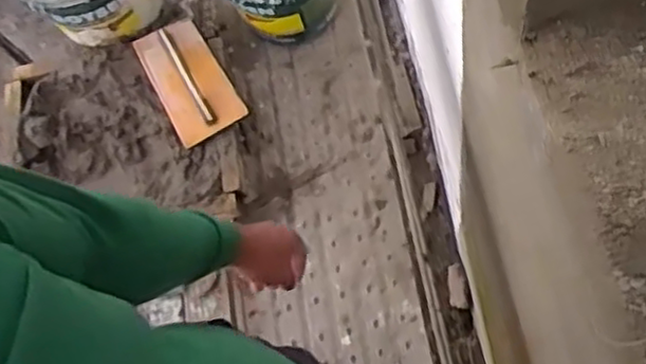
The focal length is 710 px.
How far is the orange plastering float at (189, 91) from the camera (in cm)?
169.4
